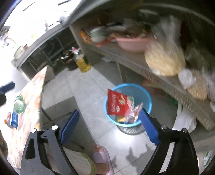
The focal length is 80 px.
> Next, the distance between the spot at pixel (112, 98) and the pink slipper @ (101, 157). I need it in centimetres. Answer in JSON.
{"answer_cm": 42}
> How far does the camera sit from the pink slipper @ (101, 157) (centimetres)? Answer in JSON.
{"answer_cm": 42}
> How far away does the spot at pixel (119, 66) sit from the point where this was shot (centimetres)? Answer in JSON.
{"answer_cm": 60}
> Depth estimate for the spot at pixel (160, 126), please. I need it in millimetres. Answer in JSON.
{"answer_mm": 68}
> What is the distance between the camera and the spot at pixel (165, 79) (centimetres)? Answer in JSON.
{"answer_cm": 28}
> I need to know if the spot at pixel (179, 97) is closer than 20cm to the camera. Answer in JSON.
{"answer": false}
